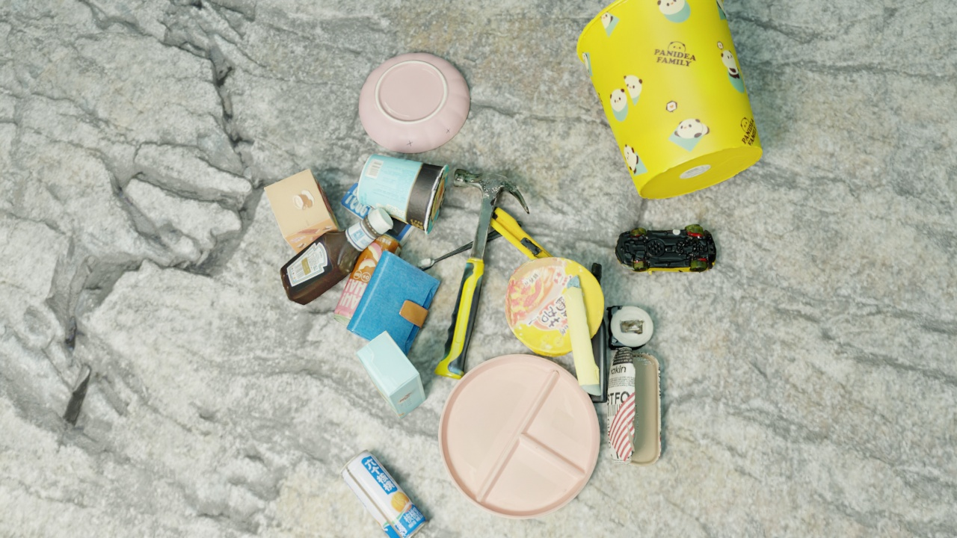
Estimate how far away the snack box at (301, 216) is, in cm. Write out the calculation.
Opposite edges: (286, 177), (313, 240)
Real size ~ 10.8 cm
Size in pixels = sqrt((313 - 286)**2 + (240 - 177)**2) = 69 px
Focal length ~ 690 px
Distance from the camera = focal length * real size / size in pixels = 690 * 10.8 / 69 = 108.0 cm
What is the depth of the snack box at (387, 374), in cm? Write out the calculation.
Opposite edges: (369, 341), (417, 407)
Real size ~ 11.2 cm
Size in pixels = sqrt((417 - 369)**2 + (407 - 341)**2) = 82 px
Distance from the camera = focal length * real size / size in pixels = 690 * 11.2 / 82 = 94.2 cm
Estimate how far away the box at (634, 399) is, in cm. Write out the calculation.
Opposite edges: (630, 348), (630, 463)
Real size ~ 16.3 cm
Size in pixels = 463 - 348 = 115 px
Distance from the camera = focal length * real size / size in pixels = 690 * 16.3 / 115 = 97.8 cm
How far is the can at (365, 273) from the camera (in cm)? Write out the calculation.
Opposite edges: (391, 235), (334, 317)
Real size ~ 15.2 cm
Size in pixels = sqrt((391 - 334)**2 + (317 - 235)**2) = 100 px
Distance from the camera = focal length * real size / size in pixels = 690 * 15.2 / 100 = 104.9 cm
